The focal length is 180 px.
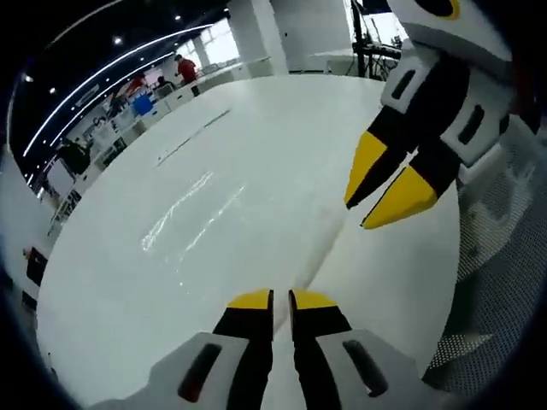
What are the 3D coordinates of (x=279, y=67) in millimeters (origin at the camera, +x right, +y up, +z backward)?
(55, 3156, -3217)

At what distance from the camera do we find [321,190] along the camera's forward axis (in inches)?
8.70

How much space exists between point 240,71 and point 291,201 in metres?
3.560

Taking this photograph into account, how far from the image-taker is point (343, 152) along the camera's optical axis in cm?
26.0

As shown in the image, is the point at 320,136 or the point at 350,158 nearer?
the point at 350,158

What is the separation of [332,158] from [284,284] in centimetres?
19.1

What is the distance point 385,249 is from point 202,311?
0.641ft

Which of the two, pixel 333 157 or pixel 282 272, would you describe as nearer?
pixel 282 272

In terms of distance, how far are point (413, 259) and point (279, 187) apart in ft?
0.607

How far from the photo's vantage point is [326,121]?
33.3 cm

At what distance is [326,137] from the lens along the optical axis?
11.62 inches

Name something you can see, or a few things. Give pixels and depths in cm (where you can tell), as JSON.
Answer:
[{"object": "thin ridge", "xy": [320, 256], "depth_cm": 16.7}, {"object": "white table", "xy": [256, 120], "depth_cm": 40.0}, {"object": "clear zip bag", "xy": [192, 213]}]

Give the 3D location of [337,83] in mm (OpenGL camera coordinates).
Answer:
(224, 459, -536)

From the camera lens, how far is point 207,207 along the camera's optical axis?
0.796 feet

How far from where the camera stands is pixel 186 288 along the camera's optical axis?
6.64 inches

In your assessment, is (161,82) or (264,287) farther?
(161,82)

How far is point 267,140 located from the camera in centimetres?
32.4

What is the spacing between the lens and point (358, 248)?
0.537 feet
